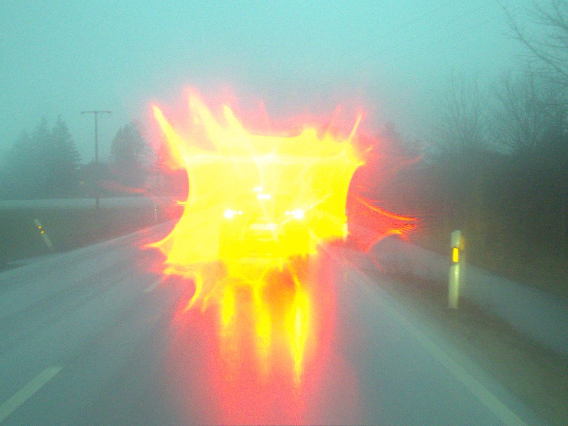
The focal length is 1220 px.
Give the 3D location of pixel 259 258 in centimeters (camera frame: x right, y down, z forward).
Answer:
(-46, 84, 2263)

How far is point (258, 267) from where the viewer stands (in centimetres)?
2248

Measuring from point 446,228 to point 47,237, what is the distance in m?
20.9

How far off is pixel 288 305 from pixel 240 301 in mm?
896

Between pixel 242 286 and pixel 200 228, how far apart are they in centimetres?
134

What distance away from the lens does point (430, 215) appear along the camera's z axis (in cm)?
1646

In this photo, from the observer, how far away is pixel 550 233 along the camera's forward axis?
34.6 meters

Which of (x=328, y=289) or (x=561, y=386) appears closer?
(x=561, y=386)

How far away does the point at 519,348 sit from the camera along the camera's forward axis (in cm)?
1315

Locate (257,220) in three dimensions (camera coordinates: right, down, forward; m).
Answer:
(-0.48, 0.13, 22.44)

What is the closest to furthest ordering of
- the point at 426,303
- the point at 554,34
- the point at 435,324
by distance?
the point at 435,324, the point at 426,303, the point at 554,34

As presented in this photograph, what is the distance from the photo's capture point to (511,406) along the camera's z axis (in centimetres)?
873

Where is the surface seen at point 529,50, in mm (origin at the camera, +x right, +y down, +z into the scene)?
(6353, -4155, 31416)

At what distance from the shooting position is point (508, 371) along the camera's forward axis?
11.1 m

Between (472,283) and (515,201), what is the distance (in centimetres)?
2264

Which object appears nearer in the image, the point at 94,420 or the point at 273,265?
the point at 94,420

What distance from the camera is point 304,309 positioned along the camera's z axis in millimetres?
22561

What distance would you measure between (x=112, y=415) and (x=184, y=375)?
1883mm

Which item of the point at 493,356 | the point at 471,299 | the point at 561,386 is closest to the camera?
the point at 561,386

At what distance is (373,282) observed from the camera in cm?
2103

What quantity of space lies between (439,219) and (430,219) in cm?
12

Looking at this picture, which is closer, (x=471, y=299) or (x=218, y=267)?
(x=471, y=299)

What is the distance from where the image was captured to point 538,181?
38774 millimetres
